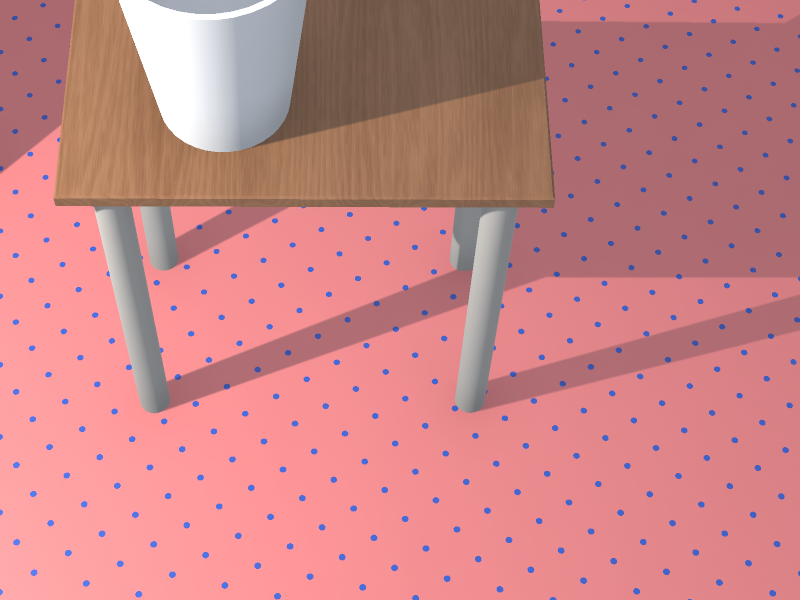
spatial distance the spot at pixel (519,45) to the spot at pixel (149,304) (millimetres) = 219
the spot at pixel (401,215) → the spot at pixel (92,313) length (millimetres) = 187
the spot at pixel (401,215) camera depth (millimetres) = 948
viewer distance to the spot at pixel (583,408) (millimetres) = 888
farther from camera (the spot at pixel (519,45) vs the spot at pixel (92,313)) = spot at pixel (92,313)
